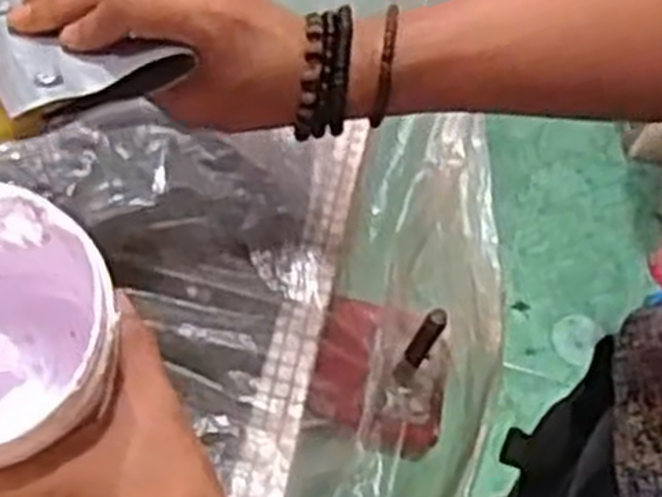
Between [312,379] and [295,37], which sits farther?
[312,379]

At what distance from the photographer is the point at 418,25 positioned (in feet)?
1.690

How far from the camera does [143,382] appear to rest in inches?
18.27

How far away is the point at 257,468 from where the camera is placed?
0.546 meters

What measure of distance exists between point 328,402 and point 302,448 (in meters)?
0.035

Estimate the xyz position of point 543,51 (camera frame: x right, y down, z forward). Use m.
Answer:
(0.096, -0.090, 0.502)

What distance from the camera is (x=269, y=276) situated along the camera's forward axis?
604 mm

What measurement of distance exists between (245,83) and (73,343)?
0.165 meters

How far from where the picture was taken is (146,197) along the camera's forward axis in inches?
23.70

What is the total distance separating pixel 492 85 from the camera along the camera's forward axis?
0.515 m

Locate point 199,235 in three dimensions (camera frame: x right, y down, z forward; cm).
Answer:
(-7.8, -0.7, 60.3)

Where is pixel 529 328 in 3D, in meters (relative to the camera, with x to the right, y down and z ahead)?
(0.301, 0.127, 1.647)

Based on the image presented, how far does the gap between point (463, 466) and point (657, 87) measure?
24.5cm

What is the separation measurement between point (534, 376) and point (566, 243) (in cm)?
23.4

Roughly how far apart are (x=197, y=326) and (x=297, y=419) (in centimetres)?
7.7

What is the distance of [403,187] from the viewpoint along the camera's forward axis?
2.318ft

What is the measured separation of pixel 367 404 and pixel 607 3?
0.247 meters

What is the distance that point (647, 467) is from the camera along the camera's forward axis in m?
0.341

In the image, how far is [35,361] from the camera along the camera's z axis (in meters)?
0.518
